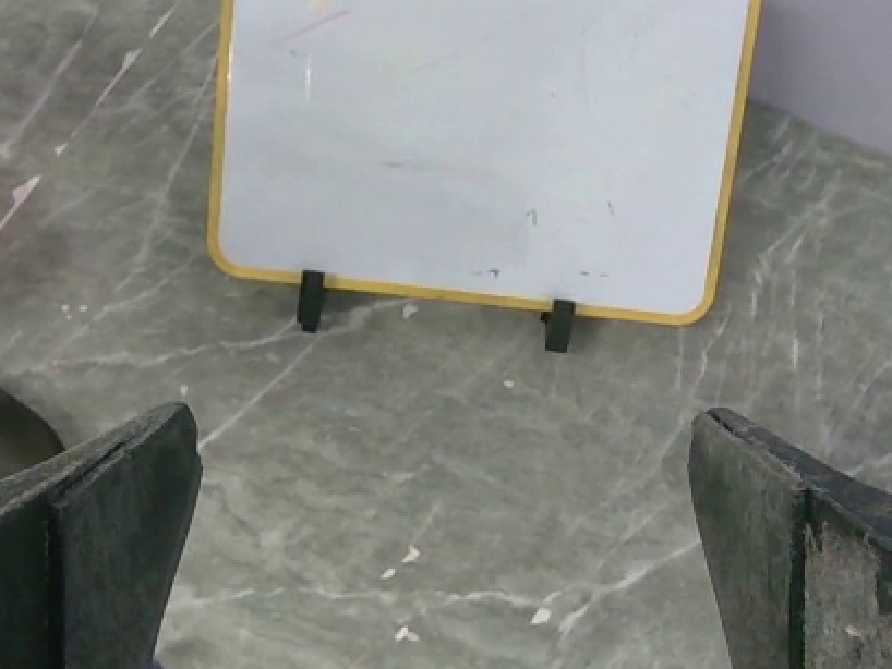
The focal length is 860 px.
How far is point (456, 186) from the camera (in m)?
0.496
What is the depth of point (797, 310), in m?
0.546
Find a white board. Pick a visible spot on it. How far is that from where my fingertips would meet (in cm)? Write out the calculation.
Where the fingertips would meet: at (458, 415), depth ≈ 14.9 cm
White board: at (472, 112), depth ≈ 48.9 cm
Forward = object depth - fingertip depth = 48.9 - 14.9 = 34.0 cm
Right of the fingertips ≈ 0.1 cm
Down from the fingertips ≈ -13.4 cm
Total distance = √(forward² + right² + down²) = √(34.0² + 0.1² + (-13.4)²) = 36.5 cm
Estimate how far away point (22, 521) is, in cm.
9.7
